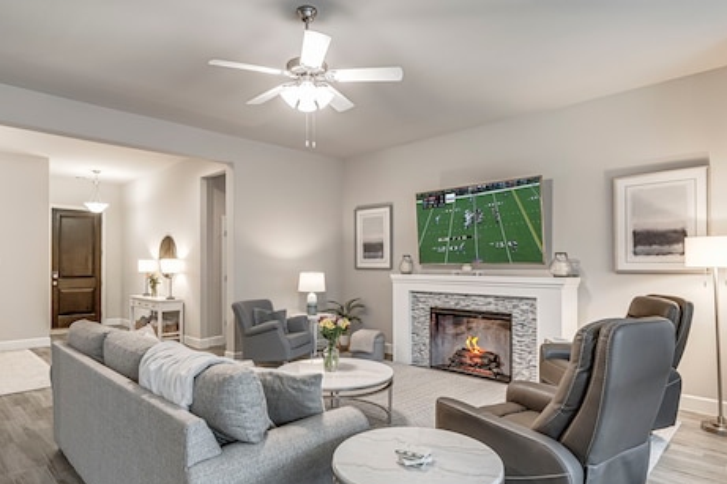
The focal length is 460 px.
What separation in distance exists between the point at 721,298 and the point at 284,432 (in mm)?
3796

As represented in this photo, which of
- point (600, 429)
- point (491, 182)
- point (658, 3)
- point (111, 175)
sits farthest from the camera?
point (111, 175)

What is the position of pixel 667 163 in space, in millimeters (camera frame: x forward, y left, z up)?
(4086, -2648, 679)

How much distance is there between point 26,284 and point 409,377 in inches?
225

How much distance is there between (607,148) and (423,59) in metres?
2.12

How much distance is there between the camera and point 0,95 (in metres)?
4.00

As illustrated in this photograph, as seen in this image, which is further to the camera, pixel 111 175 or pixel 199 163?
pixel 111 175

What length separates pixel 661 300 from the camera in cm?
322

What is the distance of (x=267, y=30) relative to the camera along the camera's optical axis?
309 cm

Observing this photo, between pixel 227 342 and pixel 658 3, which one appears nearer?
pixel 658 3

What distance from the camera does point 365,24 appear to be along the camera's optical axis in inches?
120

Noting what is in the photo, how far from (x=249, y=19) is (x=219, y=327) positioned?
510cm

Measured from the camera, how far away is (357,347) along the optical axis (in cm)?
565

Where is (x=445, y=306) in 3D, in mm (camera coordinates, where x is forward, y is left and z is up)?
(5371, -958, -768)

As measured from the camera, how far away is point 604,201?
4.46m

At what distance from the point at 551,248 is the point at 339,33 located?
3090mm

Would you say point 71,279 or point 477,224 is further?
point 71,279

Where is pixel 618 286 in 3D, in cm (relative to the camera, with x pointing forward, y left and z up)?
(434, -239, -42)

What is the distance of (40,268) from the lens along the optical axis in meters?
6.68

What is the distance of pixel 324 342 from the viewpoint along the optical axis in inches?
250

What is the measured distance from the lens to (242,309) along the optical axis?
512cm

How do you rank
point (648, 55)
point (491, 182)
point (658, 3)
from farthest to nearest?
point (491, 182) → point (648, 55) → point (658, 3)

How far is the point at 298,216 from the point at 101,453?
445cm
